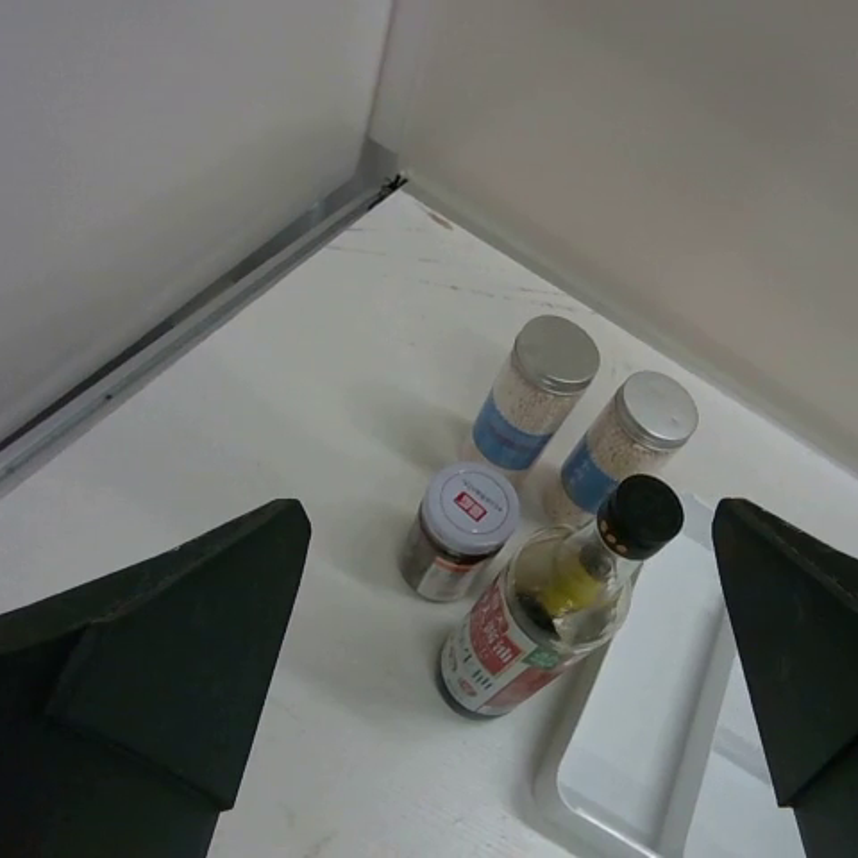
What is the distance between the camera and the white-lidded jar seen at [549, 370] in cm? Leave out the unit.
45
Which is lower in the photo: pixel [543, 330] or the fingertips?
the fingertips
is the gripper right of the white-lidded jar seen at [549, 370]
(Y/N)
N
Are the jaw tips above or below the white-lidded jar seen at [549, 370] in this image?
below
